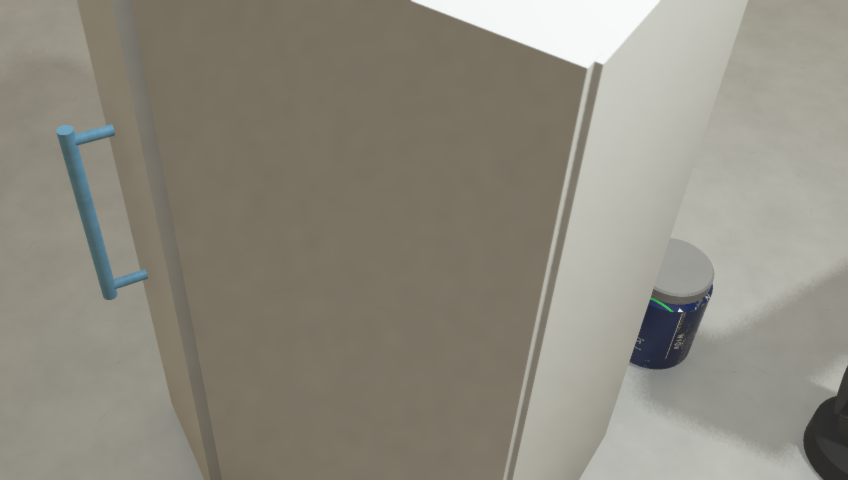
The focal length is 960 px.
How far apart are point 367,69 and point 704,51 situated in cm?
21.1

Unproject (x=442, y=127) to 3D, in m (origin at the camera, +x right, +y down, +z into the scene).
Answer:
(0.008, -0.049, 0.416)

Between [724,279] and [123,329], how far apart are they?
0.649 meters

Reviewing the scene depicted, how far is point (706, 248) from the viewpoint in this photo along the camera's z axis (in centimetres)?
110.3

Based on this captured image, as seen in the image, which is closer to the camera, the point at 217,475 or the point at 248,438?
the point at 248,438

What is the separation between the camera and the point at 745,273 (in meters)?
1.078

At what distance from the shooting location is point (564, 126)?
37.9 cm

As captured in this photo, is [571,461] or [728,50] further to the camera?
[571,461]

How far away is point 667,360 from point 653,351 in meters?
0.022

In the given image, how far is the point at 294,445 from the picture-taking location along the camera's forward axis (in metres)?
0.689

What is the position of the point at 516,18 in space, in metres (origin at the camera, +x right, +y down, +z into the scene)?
(0.036, -0.087, 0.378)

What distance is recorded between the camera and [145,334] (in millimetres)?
975

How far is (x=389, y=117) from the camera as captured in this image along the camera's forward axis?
1.412 ft

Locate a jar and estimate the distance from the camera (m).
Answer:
(674, 307), 0.905 m

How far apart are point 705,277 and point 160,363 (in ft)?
1.759

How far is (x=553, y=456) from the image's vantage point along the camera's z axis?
676mm

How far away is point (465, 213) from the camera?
441mm

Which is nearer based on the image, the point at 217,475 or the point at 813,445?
the point at 217,475
